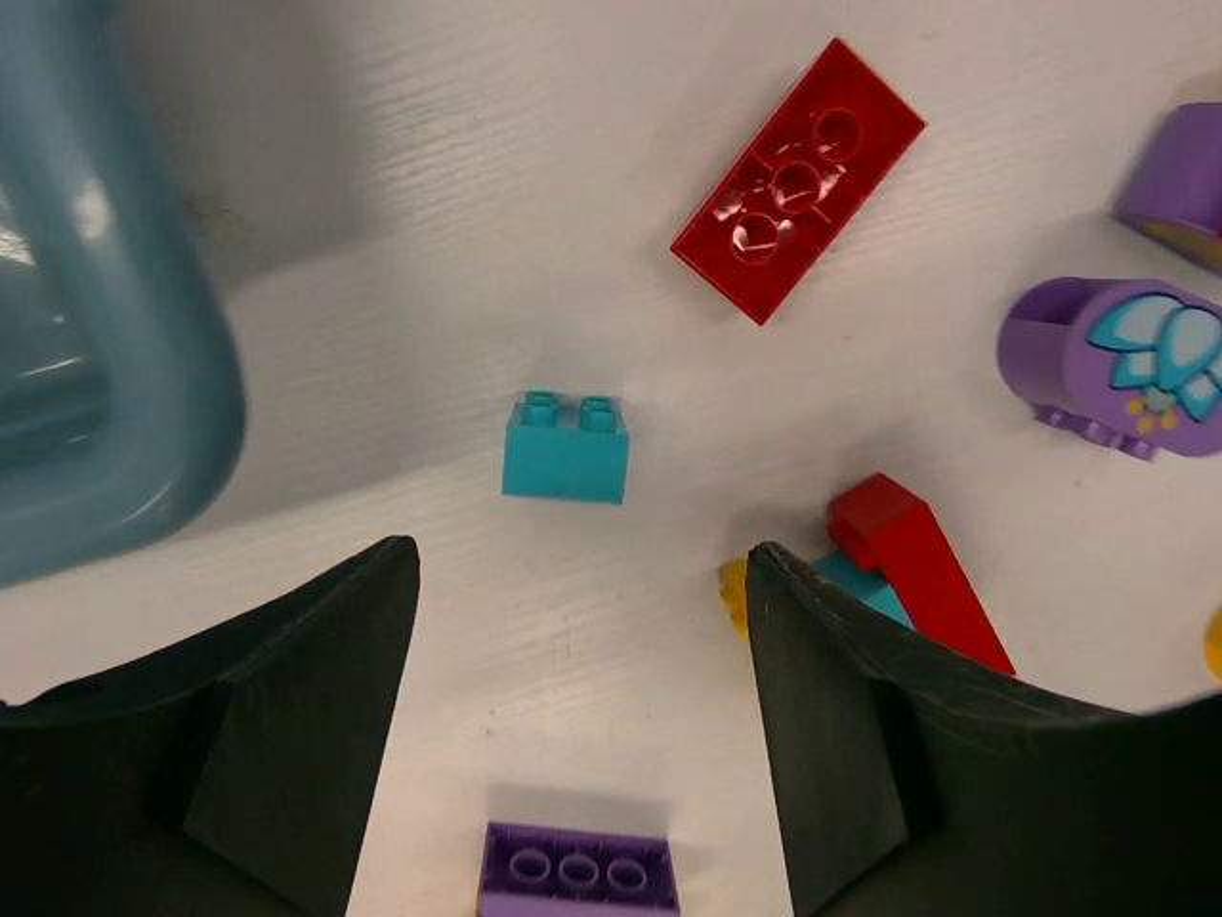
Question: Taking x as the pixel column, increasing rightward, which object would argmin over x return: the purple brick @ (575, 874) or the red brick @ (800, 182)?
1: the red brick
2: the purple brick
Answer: 2: the purple brick

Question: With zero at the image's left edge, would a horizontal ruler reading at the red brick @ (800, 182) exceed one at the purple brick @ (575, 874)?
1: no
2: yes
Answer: 2: yes

